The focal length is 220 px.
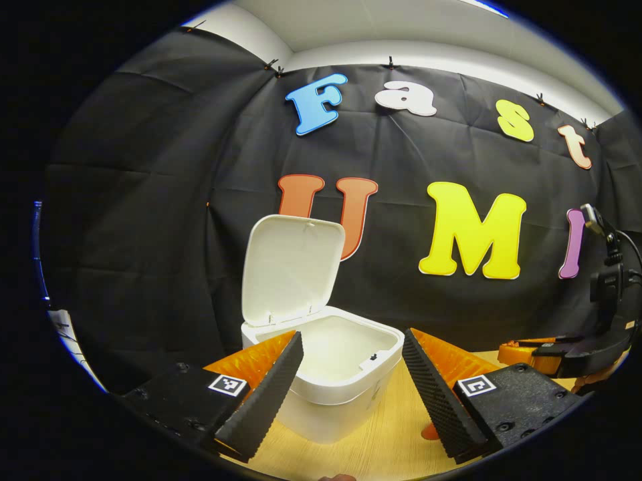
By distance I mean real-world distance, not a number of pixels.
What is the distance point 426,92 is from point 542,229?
723 mm

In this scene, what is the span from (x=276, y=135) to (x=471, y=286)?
897mm

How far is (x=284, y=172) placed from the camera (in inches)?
27.58

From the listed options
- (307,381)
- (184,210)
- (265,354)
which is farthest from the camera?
(184,210)

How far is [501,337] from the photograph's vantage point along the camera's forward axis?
473 mm

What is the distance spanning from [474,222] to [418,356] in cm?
57.9

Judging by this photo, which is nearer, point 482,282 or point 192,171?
point 482,282

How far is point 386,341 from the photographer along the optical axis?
316 mm

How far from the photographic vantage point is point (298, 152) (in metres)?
0.692

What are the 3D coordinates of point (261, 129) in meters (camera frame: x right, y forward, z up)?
(-0.253, 0.714, 0.486)

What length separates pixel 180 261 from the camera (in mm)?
632

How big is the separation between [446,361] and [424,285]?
1.745 feet

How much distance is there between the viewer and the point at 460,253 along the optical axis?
516 millimetres

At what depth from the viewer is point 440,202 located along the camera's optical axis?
0.536m

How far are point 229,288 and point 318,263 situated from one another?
20.77 inches

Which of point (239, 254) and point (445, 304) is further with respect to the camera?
point (239, 254)

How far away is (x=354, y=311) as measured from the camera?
2.015 feet

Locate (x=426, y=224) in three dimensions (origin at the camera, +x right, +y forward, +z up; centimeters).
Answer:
(29.9, 55.2, 5.5)

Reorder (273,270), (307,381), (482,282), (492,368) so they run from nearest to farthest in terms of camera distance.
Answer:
(492,368)
(307,381)
(273,270)
(482,282)

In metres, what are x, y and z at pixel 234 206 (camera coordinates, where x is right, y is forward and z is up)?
(-0.312, 0.711, 0.135)

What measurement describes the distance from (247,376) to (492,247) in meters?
0.679

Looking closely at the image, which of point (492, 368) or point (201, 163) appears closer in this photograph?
point (492, 368)

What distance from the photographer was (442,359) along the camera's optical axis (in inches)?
3.26
